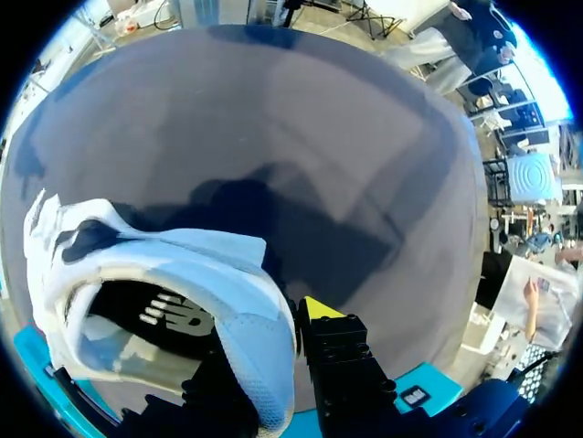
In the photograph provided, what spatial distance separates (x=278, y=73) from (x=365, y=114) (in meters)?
0.130

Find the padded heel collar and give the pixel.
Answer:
[260,311]

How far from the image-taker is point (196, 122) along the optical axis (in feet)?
0.581

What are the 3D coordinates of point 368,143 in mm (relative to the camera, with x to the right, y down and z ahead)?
(102, -100, 227)

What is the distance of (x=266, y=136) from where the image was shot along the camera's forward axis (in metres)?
0.196

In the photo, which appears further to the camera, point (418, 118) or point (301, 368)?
point (418, 118)

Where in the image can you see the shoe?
(135, 274)

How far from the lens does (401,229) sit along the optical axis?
239mm

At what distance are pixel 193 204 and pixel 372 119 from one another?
253 millimetres

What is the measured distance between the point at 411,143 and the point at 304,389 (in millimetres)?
419

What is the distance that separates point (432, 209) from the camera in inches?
10.19

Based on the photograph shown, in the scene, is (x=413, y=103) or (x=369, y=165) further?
(x=413, y=103)

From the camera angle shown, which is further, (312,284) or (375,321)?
(375,321)

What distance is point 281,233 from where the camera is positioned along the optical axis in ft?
0.655

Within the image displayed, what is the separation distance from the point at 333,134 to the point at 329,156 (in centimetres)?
3.1

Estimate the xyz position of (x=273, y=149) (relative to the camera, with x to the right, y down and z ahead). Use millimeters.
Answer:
(-19, -75, 198)

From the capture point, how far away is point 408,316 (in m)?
0.249

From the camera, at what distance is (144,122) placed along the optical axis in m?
0.161

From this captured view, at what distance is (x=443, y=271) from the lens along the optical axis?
0.891 feet
